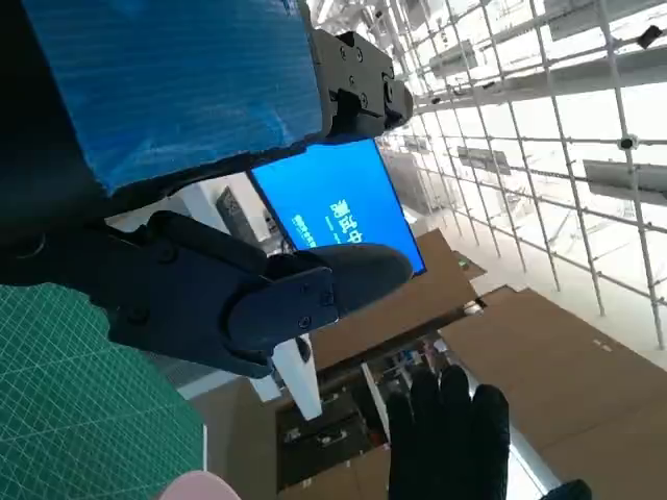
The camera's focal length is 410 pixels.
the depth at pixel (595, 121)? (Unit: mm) 2886 millimeters.
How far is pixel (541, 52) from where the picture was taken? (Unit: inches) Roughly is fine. 117 inches.
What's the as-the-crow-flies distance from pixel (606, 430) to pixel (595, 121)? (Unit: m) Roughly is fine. 2.07 meters.
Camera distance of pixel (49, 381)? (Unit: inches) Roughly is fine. 13 inches.
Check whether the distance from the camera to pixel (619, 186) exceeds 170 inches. No.
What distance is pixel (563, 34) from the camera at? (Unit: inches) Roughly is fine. 109 inches.
